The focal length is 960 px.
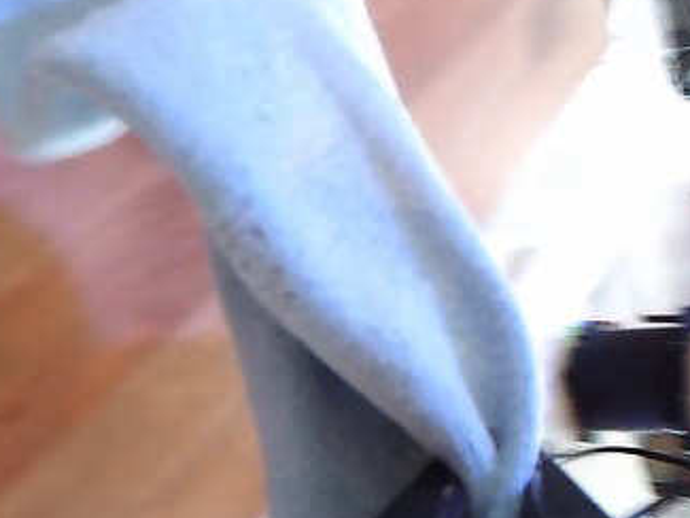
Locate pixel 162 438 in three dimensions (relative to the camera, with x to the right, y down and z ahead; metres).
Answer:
(-0.060, 0.060, 0.331)

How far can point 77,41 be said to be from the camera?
120 mm

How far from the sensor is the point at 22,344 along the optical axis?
29.2 centimetres

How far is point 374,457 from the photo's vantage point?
0.12 m

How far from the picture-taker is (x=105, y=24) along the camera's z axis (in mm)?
122

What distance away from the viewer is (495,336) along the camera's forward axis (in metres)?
0.11

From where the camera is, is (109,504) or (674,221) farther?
(674,221)

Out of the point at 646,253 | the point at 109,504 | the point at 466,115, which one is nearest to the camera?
the point at 109,504

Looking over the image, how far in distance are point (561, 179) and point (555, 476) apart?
504 mm

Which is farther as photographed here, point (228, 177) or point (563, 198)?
point (563, 198)

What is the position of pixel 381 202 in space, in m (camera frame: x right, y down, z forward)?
(0.004, -0.007, 0.119)

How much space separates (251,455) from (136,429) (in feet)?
0.18

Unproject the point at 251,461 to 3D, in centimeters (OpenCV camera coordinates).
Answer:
(-3.4, 7.6, 36.4)

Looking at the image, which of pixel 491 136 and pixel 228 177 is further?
pixel 491 136

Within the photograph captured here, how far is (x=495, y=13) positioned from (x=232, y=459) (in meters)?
0.31

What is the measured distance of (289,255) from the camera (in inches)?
4.29

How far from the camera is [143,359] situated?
1.069 feet

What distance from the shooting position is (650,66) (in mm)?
2801

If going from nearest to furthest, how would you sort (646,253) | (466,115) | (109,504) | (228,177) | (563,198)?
(228,177) → (109,504) → (466,115) → (563,198) → (646,253)

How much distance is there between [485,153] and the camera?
52.2 centimetres

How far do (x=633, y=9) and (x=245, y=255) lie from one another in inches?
109.09

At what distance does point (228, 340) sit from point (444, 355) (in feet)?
0.83

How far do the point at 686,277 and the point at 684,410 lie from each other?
2806 mm
